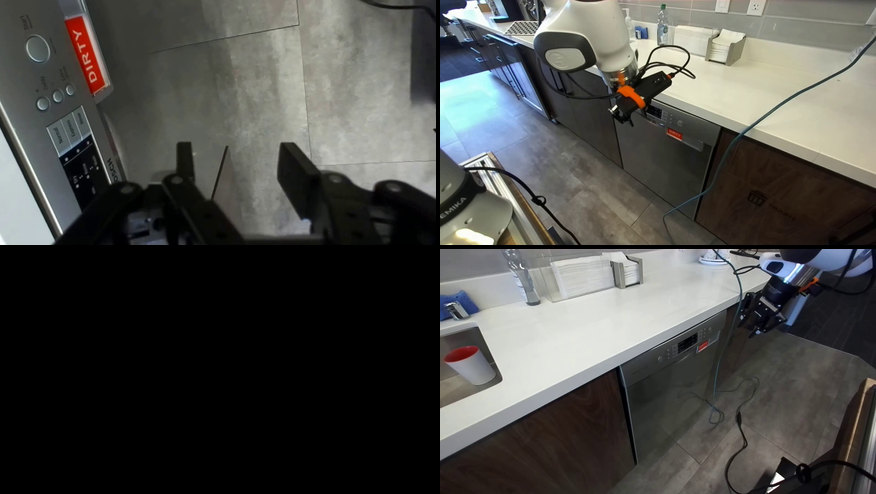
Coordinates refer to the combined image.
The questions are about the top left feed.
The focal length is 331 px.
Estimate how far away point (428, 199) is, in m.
0.111
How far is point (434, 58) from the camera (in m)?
0.835
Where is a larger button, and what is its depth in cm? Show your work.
Pixel: (37, 48)
Edges: (35, 35), (40, 62)
Size in the image = sqrt((40 - 35)**2 + (62 - 35)**2) = 27 px
Real size ~ 2.2 cm
Depth = focal length * real size / size in the image = 331 * 2.2 / 27 = 27.0 cm
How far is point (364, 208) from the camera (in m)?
0.100
